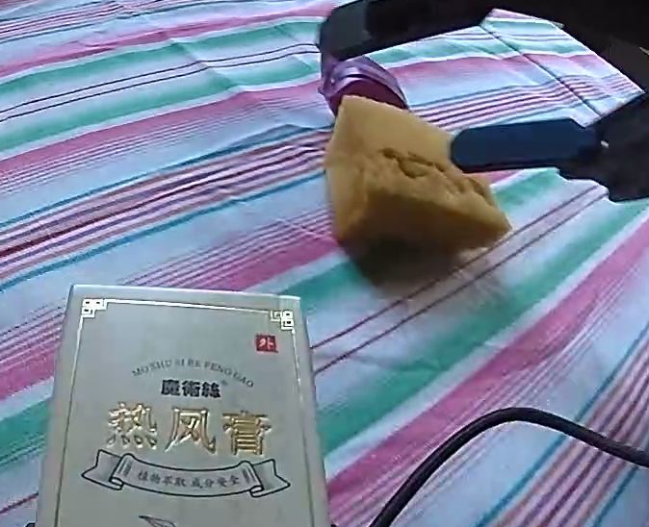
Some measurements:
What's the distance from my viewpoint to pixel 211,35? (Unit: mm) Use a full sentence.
From the lens, pixel 211,35 is about 348 mm away.
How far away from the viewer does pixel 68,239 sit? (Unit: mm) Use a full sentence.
The depth of pixel 68,239 is 198 mm.
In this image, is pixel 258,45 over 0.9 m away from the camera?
nope
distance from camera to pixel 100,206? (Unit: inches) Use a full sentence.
Pixel 100,206 sits 8.5 in from the camera.
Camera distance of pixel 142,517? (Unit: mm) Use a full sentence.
The depth of pixel 142,517 is 84 mm.
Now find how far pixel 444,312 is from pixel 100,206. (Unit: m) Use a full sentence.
Taking depth into account, pixel 100,206 and pixel 444,312 are 0.138 m apart.
